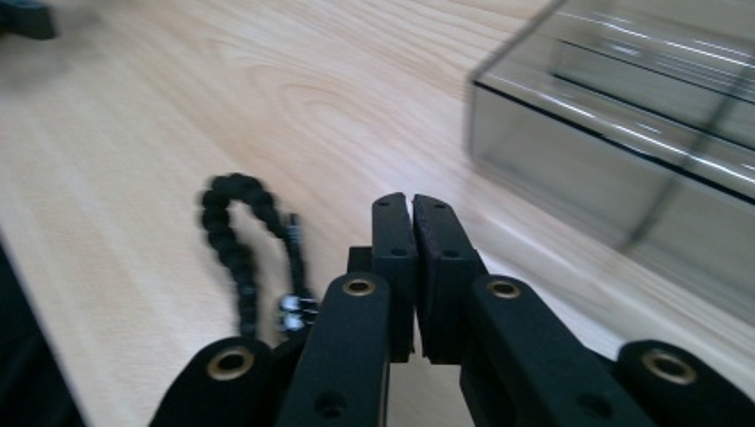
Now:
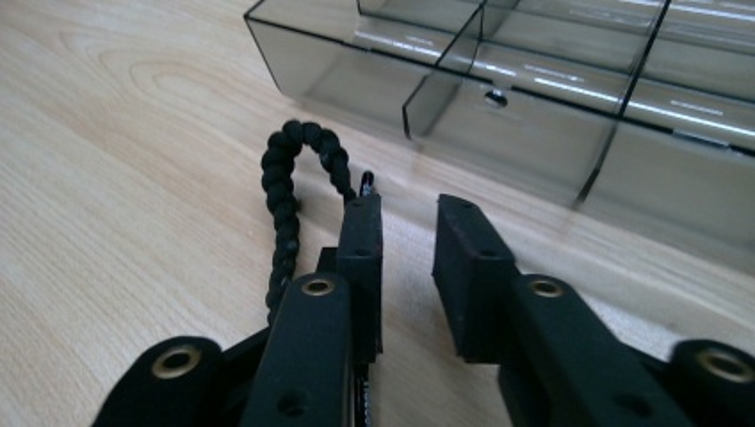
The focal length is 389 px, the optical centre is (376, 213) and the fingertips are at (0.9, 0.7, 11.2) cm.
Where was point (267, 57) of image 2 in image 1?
[474, 124]
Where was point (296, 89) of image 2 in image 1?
[478, 152]
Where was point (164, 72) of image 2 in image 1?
[317, 100]
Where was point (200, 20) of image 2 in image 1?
[355, 48]
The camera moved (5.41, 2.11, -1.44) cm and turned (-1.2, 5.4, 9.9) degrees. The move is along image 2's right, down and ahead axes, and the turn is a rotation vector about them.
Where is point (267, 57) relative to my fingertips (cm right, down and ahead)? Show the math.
Match in image 1: (474, 124)
Lens distortion: small
Corrected for the turn = (474, 124) rotated by (1.2, -5.4, -9.9) degrees = (419, 105)
Disparity in x = 419 - 267 = 152 px
Pixels from centre = 419 - 376 = 43 px
Depth = (focal length × move right - pixels from centre × move ahead) / disparity = (389 × 5.41 - 43 × (-1.44)) / 152 = (2104.49 - (-61.92)) / 152 = 2166.41 / 152 = 14.3 cm
Right of the camera = (x - centre x) × depth / focal length = (267 - 376) × 14.3 / 389 = -4.0 cm
Down from the camera = (y - centre y) × depth / focal length = (57 - 213) × 14.3 / 389 = -5.7 cm
From the fingertips = (right, down, depth) - fingertips = (-4.0, -5.7, 14.3) - (0.9, 0.7, 11.2) = (-4.9, -6.4, 3.1) cm
Between the fingers? no
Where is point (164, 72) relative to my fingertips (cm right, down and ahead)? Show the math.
Match in image 1: (317, 100)
Lens distortion: small
Corrected for the turn = (317, 100) rotated by (1.2, -5.4, -9.9) degrees = (259, 104)
Disparity in x = 259 - 164 = 95 px
Pixels from centre = 259 - 376 = -117 px
Depth = (focal length × move right - pixels from centre × move ahead) / disparity = (389 × 5.41 - (-117) × (-1.44)) / 95 = (2104.49 - 168.48) / 95 = 1936.01 / 95 = 20.4 cm
Right of the camera ≈ -11.3 cm
Down from the camera ≈ -7.5 cm
From the fingertips = (right, down, depth) - fingertips = (-11.3, -7.5, 20.4) - (0.9, 0.7, 11.2) = (-12.2, -8.2, 9.2) cm
Between the fingers? no
